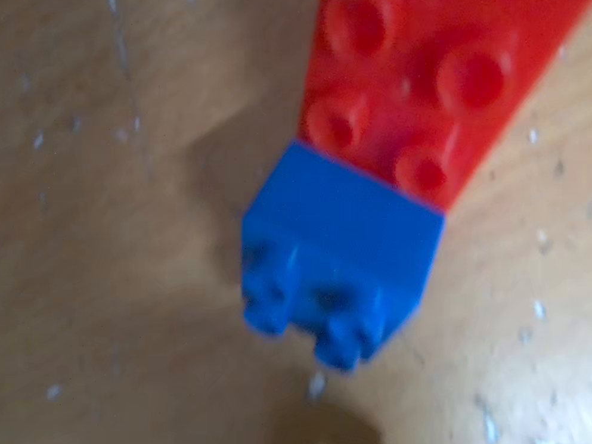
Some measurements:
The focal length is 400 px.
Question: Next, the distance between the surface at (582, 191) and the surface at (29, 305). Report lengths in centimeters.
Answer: 14.2

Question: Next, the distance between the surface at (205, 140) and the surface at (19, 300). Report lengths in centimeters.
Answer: 6.6

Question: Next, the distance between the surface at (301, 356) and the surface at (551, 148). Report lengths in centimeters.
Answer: 7.4

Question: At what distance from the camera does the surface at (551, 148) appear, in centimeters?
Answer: 9.0

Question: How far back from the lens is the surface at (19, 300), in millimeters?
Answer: 111

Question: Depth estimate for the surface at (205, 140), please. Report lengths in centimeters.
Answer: 10.3

